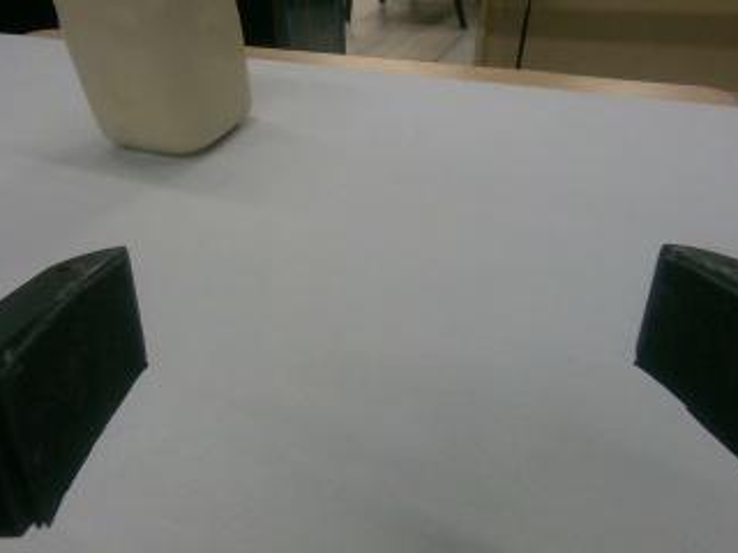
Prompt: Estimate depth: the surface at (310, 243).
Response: approx. 23.0 cm

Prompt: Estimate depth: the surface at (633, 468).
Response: approx. 14.2 cm

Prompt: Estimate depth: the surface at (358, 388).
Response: approx. 16.6 cm

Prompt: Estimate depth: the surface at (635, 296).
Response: approx. 19.5 cm

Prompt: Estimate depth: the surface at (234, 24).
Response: approx. 30.0 cm

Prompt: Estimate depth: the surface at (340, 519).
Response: approx. 13.4 cm

